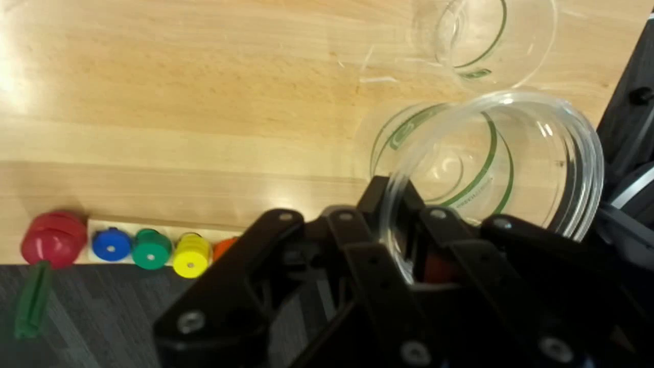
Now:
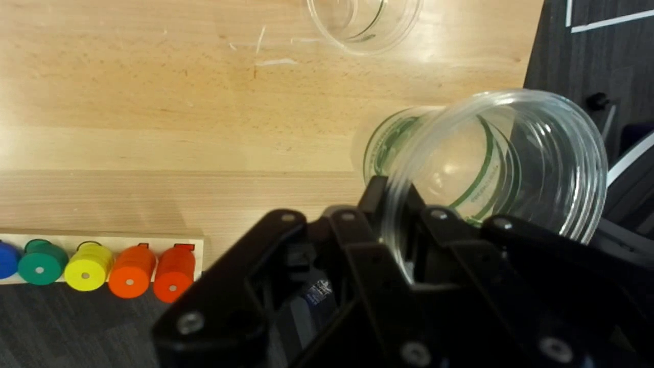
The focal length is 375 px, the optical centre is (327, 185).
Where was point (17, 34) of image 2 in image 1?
[147, 43]
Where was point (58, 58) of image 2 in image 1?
[182, 67]
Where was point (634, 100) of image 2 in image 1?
out of view
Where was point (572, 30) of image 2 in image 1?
hidden
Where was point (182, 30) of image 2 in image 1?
[296, 46]
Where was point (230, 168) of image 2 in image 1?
[322, 175]
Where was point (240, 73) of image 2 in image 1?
[344, 88]
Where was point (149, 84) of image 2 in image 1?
[260, 95]
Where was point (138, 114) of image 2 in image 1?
[247, 122]
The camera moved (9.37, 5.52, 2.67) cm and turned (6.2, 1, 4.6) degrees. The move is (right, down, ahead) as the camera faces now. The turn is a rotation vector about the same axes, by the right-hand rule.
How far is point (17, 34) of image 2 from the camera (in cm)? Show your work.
Match in image 1: (147, 43)
Lens distortion: small
Without the rotation = (147, 43) rotated by (-6.2, -1, -4.6) degrees = (136, 101)
Parallax in x = 136 - 17 = 119 px
Pixels from centre = 136 - 327 = -191 px
Depth = (focal length · move right - pixels from centre · move ahead) / parallax = (375 · 9.37 - (-191) · 2.67) / 119 = (3513.75 - (-509.97)) / 119 = 4023.72 / 119 = 33.8 cm
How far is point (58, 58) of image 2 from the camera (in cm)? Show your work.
Match in image 1: (182, 67)
Lens distortion: small
Without the rotation = (182, 67) rotated by (-6.2, -1, -4.6) degrees = (171, 121)
Parallax in x = 171 - 58 = 113 px
Pixels from centre = 171 - 327 = -156 px
Depth = (focal length · move right - pixels from centre · move ahead) / parallax = (375 · 9.37 - (-156) · 2.67) / 113 = (3513.75 - (-416.52)) / 113 = 3930.27 / 113 = 34.8 cm
